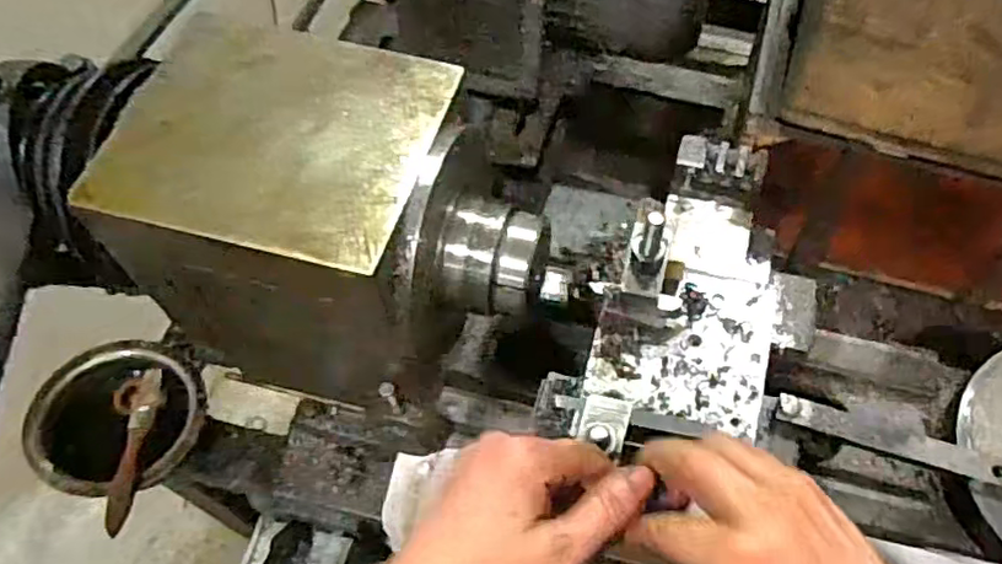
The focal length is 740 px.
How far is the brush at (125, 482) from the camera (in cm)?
58.9
